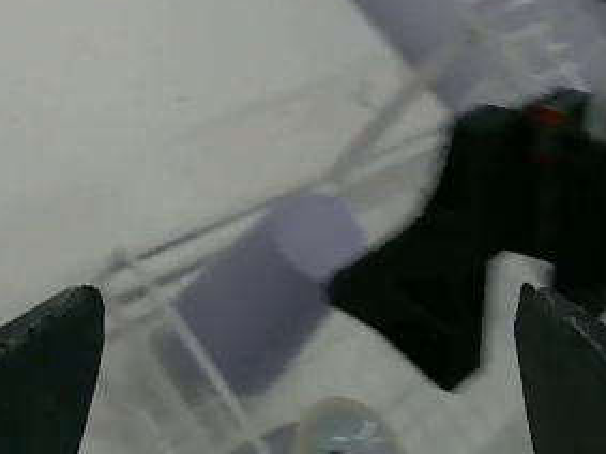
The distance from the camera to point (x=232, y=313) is 496 millimeters.
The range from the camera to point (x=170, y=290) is 605 millimeters.
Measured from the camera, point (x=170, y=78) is 716 millimeters away.
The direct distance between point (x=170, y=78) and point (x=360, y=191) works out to 194 millimeters.
